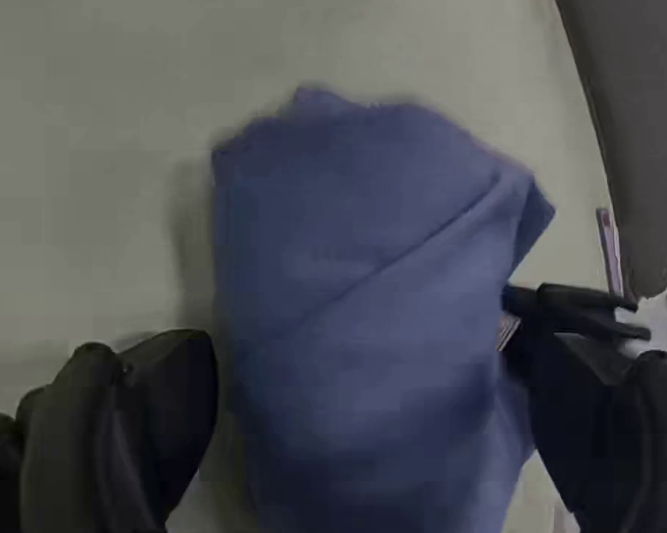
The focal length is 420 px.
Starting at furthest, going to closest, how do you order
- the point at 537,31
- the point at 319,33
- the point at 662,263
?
the point at 662,263 → the point at 537,31 → the point at 319,33

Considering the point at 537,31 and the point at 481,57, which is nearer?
the point at 481,57

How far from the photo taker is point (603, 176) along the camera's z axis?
72.4 cm

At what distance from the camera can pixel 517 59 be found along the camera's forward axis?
1.338 feet

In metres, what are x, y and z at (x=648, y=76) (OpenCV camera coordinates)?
(0.662, -0.359, 0.646)

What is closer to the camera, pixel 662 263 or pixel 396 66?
pixel 396 66

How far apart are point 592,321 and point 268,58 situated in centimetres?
19.9

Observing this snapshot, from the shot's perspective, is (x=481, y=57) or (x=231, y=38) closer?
(x=231, y=38)

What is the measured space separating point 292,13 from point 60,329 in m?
0.161

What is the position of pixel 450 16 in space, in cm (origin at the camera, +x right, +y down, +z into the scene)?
(9.7, -20.5, 29.5)

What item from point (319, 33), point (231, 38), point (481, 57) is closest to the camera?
point (231, 38)

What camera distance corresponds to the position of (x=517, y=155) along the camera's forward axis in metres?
0.350

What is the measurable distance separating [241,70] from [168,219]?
6.7cm

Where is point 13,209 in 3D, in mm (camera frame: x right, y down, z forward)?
(-84, -9, 90)

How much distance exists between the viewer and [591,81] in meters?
0.745

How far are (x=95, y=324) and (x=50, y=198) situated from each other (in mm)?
36

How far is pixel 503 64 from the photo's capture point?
1.219 feet

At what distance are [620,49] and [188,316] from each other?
98.8cm

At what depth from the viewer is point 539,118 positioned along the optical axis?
42.9 centimetres

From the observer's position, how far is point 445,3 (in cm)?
29.2

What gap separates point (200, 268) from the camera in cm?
13.0

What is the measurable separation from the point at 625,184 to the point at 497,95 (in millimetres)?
585

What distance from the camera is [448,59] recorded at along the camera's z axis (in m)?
0.278
